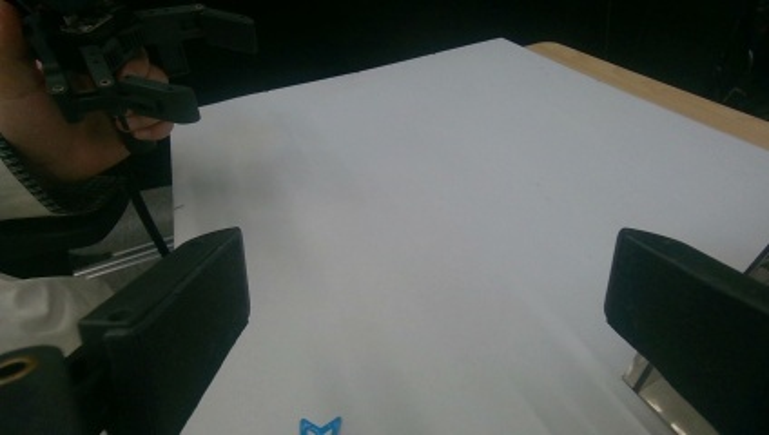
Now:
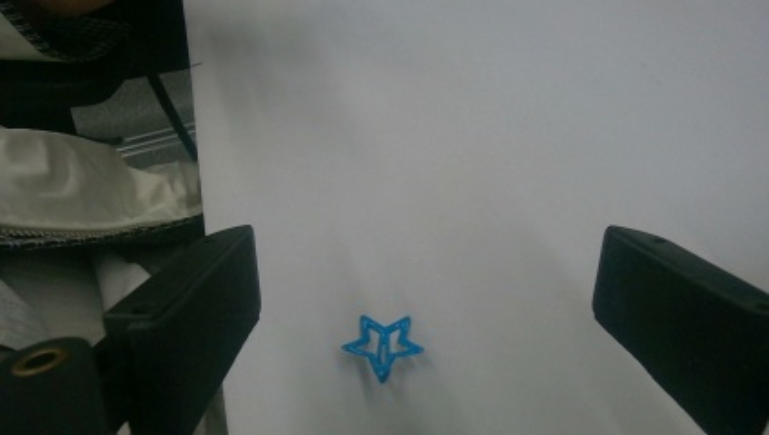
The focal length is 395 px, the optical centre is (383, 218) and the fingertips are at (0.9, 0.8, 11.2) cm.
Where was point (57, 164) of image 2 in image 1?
[55, 304]
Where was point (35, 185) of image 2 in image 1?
[35, 326]
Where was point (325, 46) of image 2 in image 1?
[285, 183]
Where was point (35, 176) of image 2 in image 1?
[36, 318]
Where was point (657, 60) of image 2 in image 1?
[547, 180]
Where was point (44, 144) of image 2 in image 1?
[46, 288]
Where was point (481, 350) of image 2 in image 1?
out of view
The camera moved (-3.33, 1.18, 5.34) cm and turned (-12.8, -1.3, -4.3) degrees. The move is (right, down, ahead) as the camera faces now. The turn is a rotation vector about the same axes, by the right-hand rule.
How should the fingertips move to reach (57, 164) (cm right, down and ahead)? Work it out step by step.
Match in image 1: (55, 304)
Lens distortion: small, but the parallax is too slight for a reliable depth
Depth ~ 21.7 cm
Right of the camera ~ -18.1 cm
Down from the camera ~ -3.0 cm
From the fingertips = (right, down, depth) - fingertips = (-18.1, -3.0, 21.7) - (0.9, 0.8, 11.2) = (-19.0, -3.8, 10.5) cm
If I closed now, would that point be between the fingertips? no
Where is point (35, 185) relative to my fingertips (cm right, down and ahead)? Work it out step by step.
Match in image 1: (35, 326)
Lens distortion: small
Corrected for the turn = (35, 326) rotated by (12.8, 1.3, 4.3) degrees = (56, 210)
Parallax in y = 210 - 185 = 25 px
Pixels from centre = 210 - 218 = -8 px
Depth = (focal length * move down - pixels from centre * move ahead) / parallax = (395 * 1.18 - (-8) * 5.34) / 25 = (466.1 - (-42.72)) / 25 = 508.82 / 25 = 20.4 cm
Right of the camera ~ -18.2 cm
Down from the camera ~ -1.7 cm
From the fingertips = (right, down, depth) - fingertips = (-18.2, -1.7, 20.4) - (0.9, 0.8, 11.2) = (-19.1, -2.5, 9.2) cm
If I closed now, would that point be between the fingertips? no
